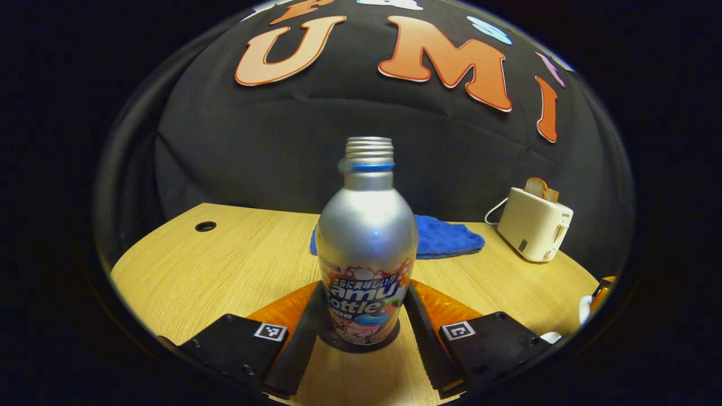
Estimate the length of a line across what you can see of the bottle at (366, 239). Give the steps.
Real size ≈ 5.8 cm
Edge pixels: (317, 247), (417, 232)
Size in pixels = √((417 - 317)² + (247 - 232)²) = 101 px
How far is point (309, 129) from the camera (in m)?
0.36
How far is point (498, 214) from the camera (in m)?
0.50
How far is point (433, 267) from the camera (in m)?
0.28
